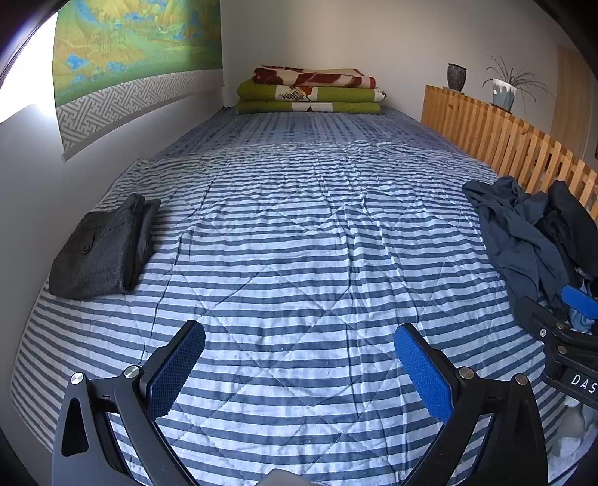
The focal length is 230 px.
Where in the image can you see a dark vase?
[457, 77]

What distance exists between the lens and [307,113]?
1188mm

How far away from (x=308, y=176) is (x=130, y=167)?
0.713 m

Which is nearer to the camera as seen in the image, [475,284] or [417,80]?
[475,284]

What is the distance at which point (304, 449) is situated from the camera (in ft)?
0.572

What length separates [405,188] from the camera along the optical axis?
1.691 ft

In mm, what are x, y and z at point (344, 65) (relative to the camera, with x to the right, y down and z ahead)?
(367, -1464, 1336)

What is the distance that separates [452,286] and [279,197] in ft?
1.270

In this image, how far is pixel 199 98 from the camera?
1.156m

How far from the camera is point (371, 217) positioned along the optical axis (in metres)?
0.435

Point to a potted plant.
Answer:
[505,90]

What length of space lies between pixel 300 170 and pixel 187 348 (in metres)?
0.573

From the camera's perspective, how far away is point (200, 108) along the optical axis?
120.4 centimetres

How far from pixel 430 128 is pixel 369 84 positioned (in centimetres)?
46.9

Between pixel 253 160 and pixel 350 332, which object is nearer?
pixel 350 332

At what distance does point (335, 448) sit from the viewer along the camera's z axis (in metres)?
0.173

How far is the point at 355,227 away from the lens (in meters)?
0.408

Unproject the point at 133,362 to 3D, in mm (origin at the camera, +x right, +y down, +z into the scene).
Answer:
(-232, 154, 237)

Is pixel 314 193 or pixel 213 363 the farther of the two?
pixel 314 193
